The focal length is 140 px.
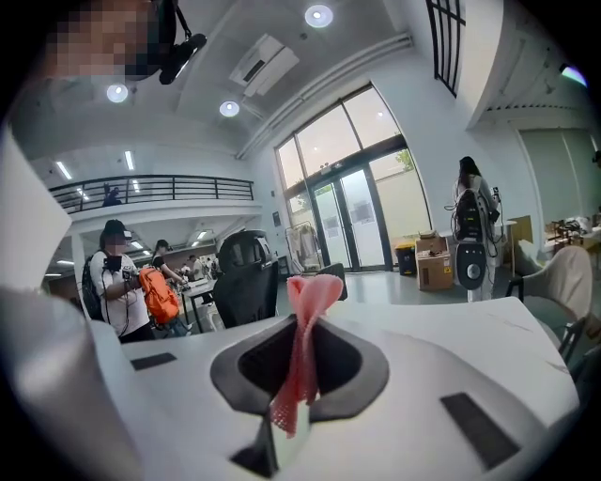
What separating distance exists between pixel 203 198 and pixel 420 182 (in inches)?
208.59

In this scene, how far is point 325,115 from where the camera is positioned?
3.101 m

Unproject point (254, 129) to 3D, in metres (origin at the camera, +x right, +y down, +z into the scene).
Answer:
(-1.706, -4.061, 4.016)

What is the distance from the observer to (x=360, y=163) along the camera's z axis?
9.357ft

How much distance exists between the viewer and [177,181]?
3.041 m

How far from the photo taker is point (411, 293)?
176.9 cm

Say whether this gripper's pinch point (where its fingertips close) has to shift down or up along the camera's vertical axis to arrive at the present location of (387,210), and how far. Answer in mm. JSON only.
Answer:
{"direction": "up", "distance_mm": 784}

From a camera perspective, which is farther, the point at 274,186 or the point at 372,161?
the point at 274,186

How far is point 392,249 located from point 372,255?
1.590 feet

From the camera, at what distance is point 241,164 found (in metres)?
4.689

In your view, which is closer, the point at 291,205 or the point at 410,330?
the point at 410,330

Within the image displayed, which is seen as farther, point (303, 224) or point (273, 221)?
point (273, 221)

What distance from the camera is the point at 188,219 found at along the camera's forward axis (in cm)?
331.5

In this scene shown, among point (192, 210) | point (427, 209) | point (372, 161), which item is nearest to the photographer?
point (427, 209)

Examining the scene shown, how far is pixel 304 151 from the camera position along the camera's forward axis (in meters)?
3.719

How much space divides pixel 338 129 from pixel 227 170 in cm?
375.9

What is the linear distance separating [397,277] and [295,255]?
8.728 feet

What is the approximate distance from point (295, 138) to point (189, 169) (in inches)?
133.78

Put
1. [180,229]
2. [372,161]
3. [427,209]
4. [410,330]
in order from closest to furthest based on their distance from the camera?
[410,330] < [427,209] < [372,161] < [180,229]

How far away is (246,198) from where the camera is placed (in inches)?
186.06

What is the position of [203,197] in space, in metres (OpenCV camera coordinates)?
(-3.018, -1.439, 3.682)

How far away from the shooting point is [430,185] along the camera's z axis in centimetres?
190.6

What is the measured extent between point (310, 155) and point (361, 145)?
1.451 m

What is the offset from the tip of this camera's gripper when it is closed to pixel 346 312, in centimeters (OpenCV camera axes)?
(17.4, 20.7, 40.2)

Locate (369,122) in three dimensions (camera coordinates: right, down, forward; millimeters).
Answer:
(1546, -2844, 2507)

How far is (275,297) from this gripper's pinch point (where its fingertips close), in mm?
834

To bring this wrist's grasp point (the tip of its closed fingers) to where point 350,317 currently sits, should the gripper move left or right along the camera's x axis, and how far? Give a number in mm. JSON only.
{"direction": "right", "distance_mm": 181}
